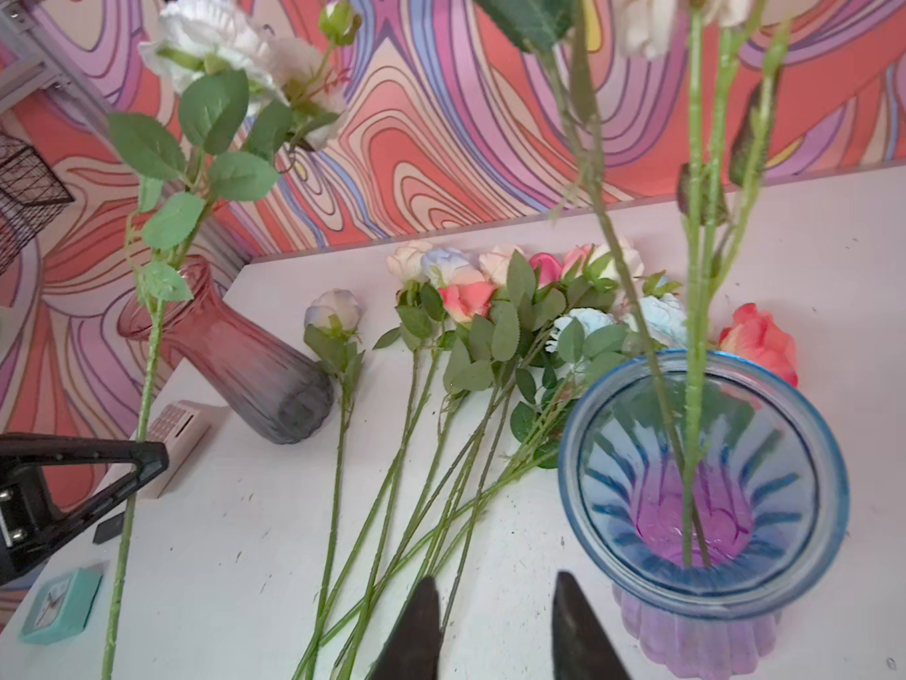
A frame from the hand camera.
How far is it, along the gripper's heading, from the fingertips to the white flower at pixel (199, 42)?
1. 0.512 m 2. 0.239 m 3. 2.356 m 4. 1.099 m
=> 2
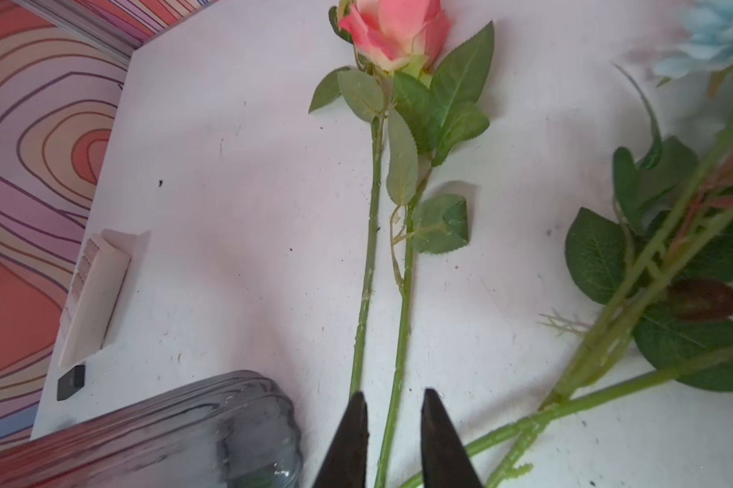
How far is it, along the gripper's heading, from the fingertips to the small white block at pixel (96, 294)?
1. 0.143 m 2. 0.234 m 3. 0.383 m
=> 2
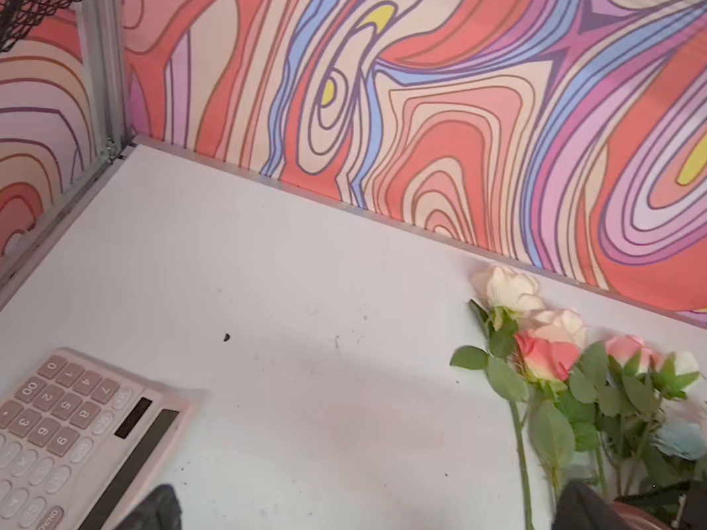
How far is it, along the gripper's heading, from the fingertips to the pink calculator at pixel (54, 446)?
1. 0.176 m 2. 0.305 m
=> 1
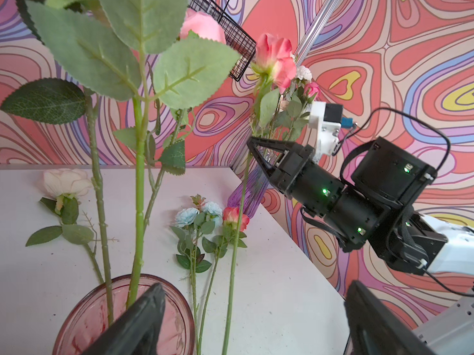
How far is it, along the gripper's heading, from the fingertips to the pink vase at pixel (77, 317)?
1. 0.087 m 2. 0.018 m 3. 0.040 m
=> 3
